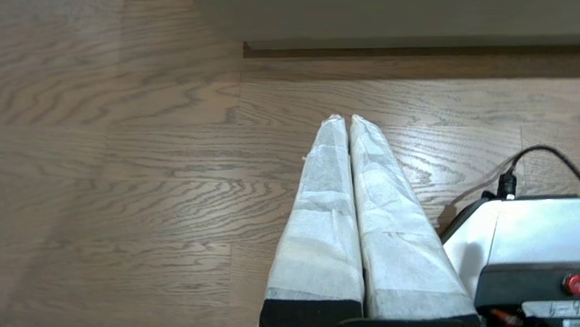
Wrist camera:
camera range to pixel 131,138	89.8 centimetres.
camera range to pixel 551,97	83.2 centimetres.
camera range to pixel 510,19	71.7 centimetres.
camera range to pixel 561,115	82.2 centimetres.
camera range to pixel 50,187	89.8 centimetres.
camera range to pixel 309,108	87.9 centimetres.
